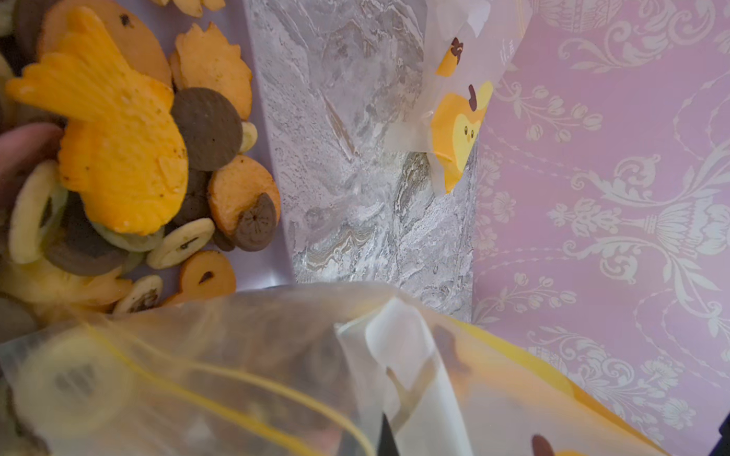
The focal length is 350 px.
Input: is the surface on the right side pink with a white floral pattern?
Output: yes, it's pink with white florals
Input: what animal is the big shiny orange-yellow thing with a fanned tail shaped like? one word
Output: fish
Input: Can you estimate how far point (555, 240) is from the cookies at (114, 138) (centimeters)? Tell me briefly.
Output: Around 60.1 cm, point to point.
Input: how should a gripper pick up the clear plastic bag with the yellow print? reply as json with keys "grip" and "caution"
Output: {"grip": "pinch a loose fold of the plastic", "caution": "pull slowly so it doesn't tear or drag other things along"}
